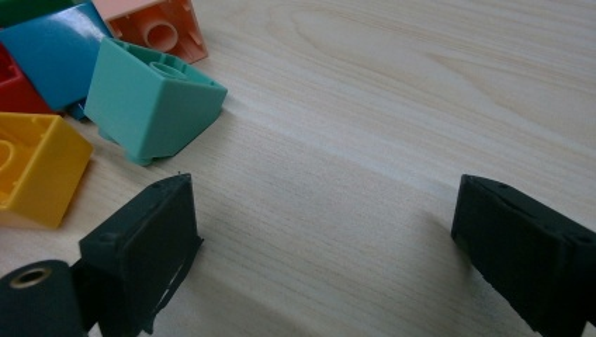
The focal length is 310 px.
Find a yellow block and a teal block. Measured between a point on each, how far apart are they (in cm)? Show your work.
Yellow block: pixel (47, 150), depth ~ 9.1 cm
Teal block: pixel (153, 100), depth ~ 9.4 cm
Difference in the image plane ~ 3.5 cm
Depth difference = 9.4 - 9.1 = 0.3 cm
Distance = sqrt(difference in the image plane**2 + depth difference**2) = sqrt(3.5**2 + 0.3**2) = 3.5 cm
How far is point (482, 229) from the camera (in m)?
0.076
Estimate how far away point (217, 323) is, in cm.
8.8
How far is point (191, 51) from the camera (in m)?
0.135
